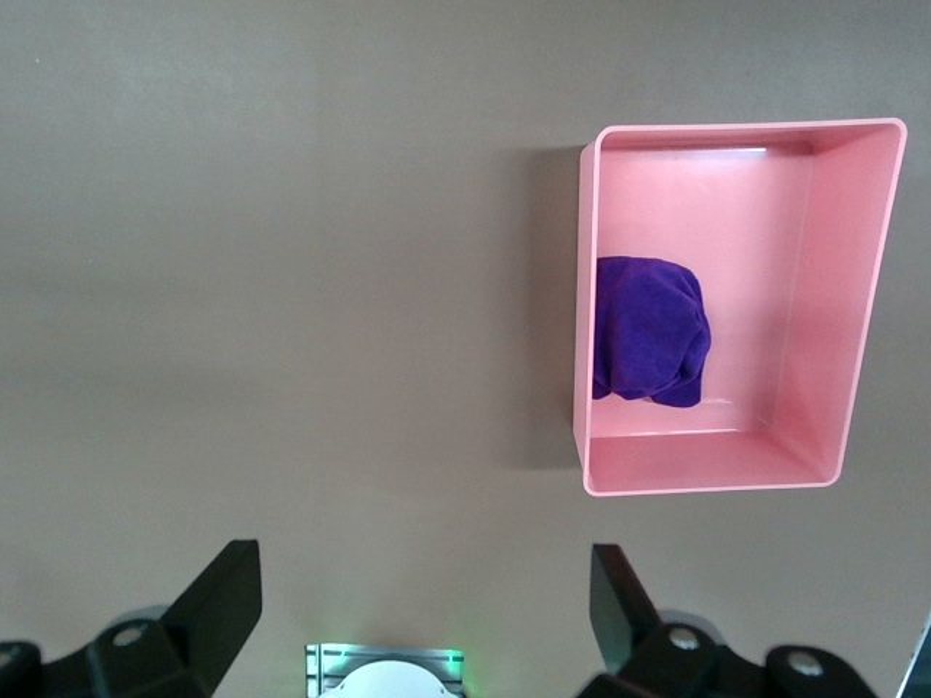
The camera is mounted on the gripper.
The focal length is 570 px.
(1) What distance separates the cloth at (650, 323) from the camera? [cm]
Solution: 52.7 cm
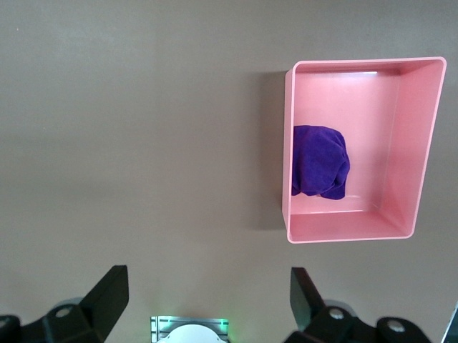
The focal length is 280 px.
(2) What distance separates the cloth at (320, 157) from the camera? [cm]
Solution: 52.5 cm
